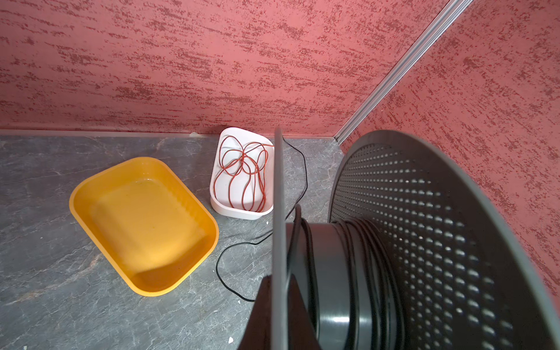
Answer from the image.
> From pixel x=53, y=26, how far is pixel x=402, y=183, in cm? Format: JSON
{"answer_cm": 52.3}
> Can you tell how far pixel x=144, y=228 is from the camera, in cm? Format: JSON
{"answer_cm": 40.7}
> what is distance of pixel x=206, y=104 to the camera
Give it in cm. Format: JSON
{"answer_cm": 53.4}
> Order pixel x=331, y=208 and pixel x=53, y=26 by distance to the camera: which is closest? Format: JSON
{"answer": "pixel x=331, y=208"}
